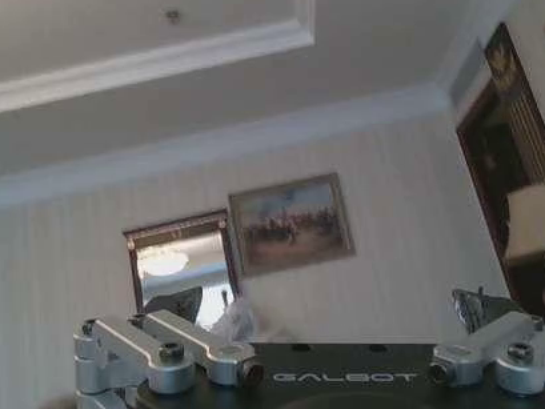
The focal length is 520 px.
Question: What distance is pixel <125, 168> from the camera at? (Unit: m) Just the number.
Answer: 3.78

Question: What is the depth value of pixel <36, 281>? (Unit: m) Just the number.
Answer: 3.63

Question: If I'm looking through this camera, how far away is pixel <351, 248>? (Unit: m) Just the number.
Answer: 3.53

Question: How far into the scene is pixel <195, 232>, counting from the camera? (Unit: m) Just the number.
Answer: 3.61

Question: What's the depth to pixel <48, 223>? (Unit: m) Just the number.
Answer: 3.72

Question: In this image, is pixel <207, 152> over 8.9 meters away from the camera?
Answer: no

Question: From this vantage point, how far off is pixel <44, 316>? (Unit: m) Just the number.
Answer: 3.57

